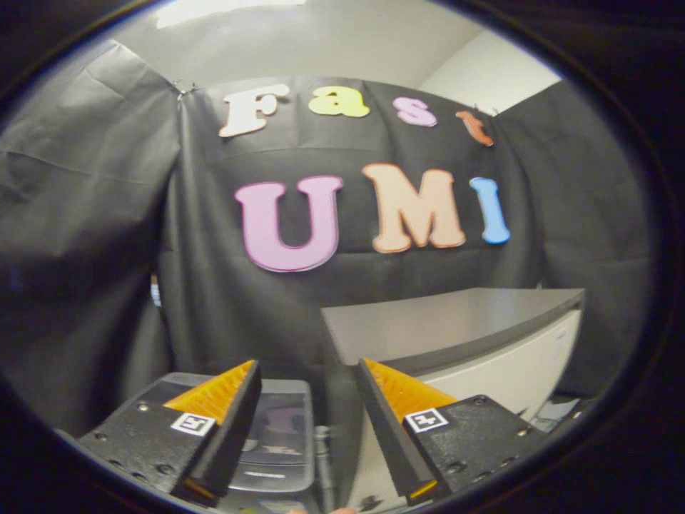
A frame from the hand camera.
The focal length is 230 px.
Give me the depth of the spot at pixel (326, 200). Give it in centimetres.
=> about 64.1 cm
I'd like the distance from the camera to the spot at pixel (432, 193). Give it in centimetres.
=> about 69.0 cm
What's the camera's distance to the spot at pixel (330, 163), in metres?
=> about 0.660 m
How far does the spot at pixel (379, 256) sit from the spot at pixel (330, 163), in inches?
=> about 13.8 in
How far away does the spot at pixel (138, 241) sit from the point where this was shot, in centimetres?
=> about 44.5 cm
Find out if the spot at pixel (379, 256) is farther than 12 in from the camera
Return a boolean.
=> true
